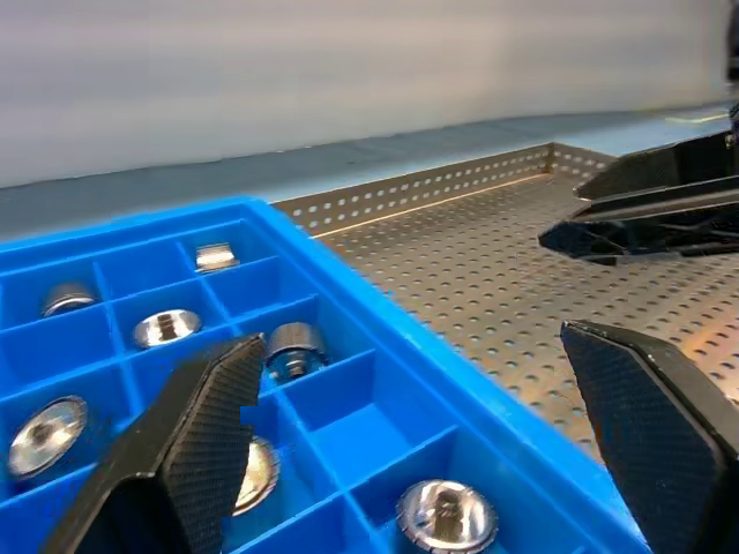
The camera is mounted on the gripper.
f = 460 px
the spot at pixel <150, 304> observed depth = 26 centimeters
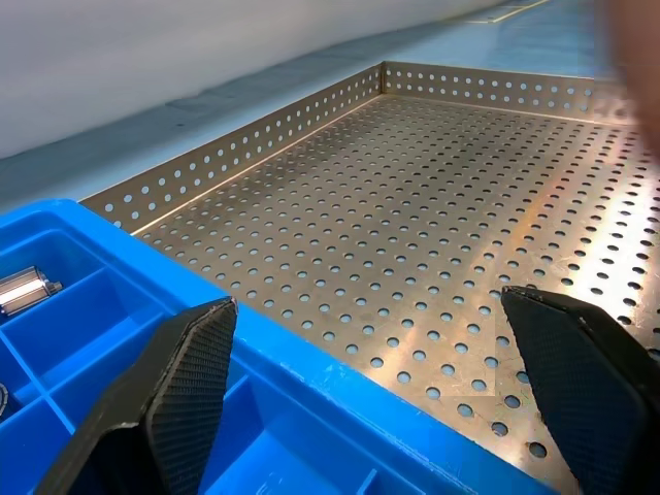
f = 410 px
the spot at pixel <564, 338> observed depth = 8 centimeters
